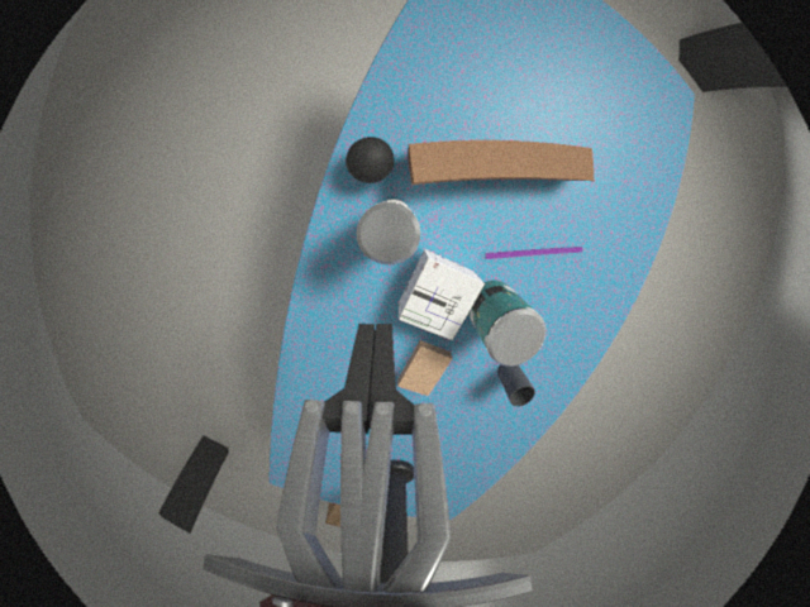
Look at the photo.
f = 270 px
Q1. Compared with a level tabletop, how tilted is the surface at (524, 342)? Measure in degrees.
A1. 0°.

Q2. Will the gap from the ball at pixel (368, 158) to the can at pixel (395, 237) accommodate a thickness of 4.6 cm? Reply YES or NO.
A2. NO.

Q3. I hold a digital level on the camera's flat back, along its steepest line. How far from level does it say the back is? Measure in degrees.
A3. 23°.

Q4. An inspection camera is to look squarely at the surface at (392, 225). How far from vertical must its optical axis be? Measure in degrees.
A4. 0°.

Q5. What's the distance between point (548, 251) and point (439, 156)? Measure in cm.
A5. 21.0 cm.

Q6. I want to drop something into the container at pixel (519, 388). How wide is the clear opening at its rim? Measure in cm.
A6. 4.0 cm.

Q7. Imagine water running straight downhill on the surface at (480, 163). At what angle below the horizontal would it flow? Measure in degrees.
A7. 0°.

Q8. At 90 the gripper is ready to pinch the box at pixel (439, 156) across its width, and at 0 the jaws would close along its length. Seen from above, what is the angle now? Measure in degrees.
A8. 8°.

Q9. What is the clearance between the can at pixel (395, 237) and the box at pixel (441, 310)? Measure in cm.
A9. 3.0 cm.

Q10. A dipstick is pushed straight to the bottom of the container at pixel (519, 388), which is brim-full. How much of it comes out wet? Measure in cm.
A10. 6.6 cm.

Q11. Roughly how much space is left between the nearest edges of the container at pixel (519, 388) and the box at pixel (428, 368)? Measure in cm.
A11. 9.1 cm.

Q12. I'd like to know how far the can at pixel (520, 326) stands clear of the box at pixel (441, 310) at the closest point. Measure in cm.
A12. 1.1 cm.

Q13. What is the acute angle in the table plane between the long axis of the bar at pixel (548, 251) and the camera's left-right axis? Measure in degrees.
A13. 7°.

